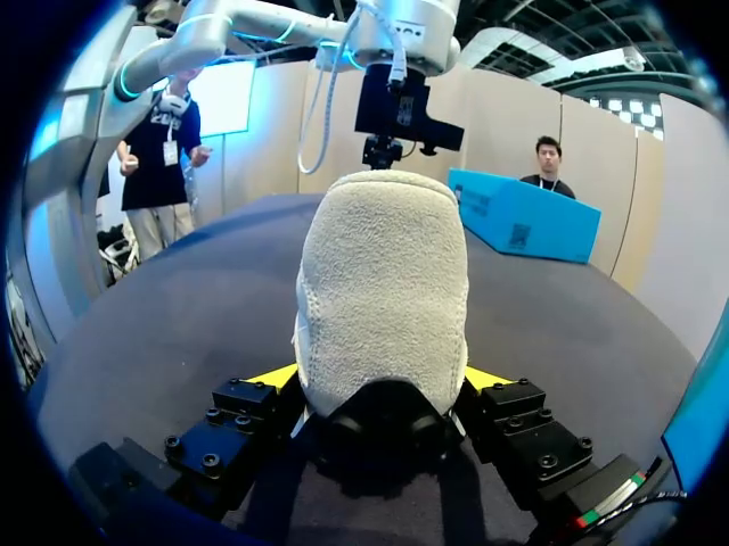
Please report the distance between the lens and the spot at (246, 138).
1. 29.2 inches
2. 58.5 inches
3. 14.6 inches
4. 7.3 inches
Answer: 2
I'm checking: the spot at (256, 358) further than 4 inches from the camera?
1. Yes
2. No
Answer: 1
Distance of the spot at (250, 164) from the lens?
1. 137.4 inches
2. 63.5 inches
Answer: 2
